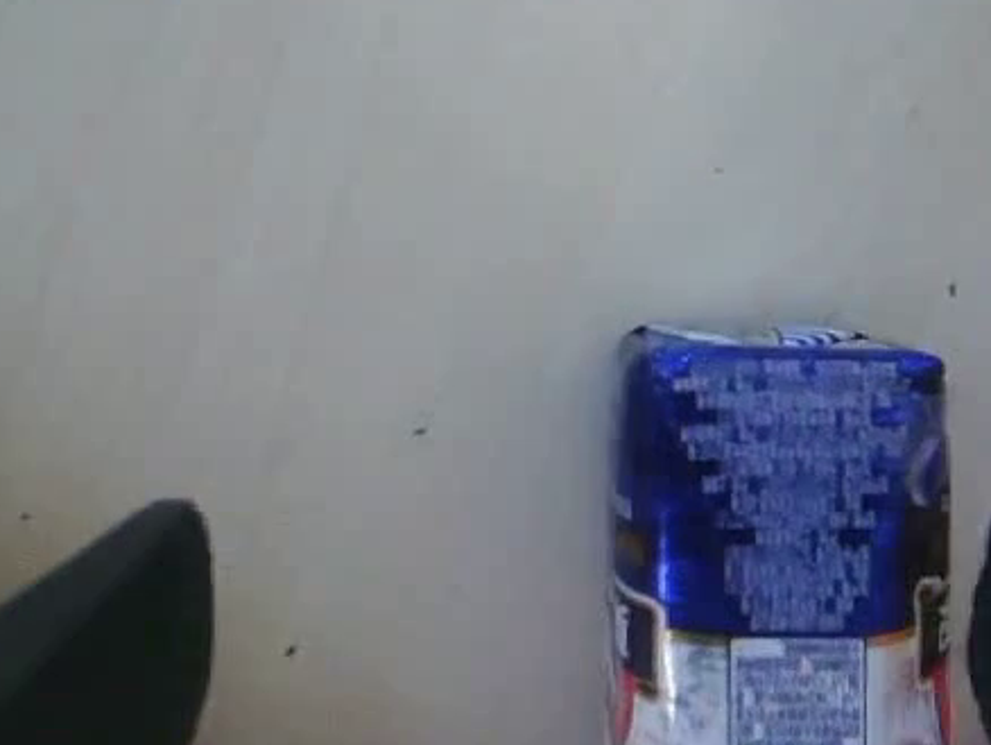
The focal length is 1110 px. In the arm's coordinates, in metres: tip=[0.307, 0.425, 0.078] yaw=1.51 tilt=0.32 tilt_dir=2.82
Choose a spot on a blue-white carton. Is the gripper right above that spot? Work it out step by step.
Blue-white carton: pixel (786, 578)
Where the gripper would land: (567, 451)
Offset right in the picture ≈ 0.024 m
Offset up in the picture ≈ -0.006 m
Picture right, in the arm's axes = (cos(yaw), sin(yaw)) = (cos(1.51), sin(1.51)) = (0.061, 0.998)
Picture up, in the arm's axes = (-sin(yaw), cos(yaw)) = (-0.998, 0.061)
Move = offset right × picture right + offset up × picture up = 0.024 × (0.061, 0.998) + (-0.006) × (-0.998, 0.061) = (0.007, 0.024) m
New position = tip + move = (0.307, 0.425) + (0.007, 0.024) = (0.314, 0.449) m
Distance to move = √(0.007² + 0.024²) = 0.025 m
Lined up (within 0.02 m)? 0.025 ≥ 0.02, so no
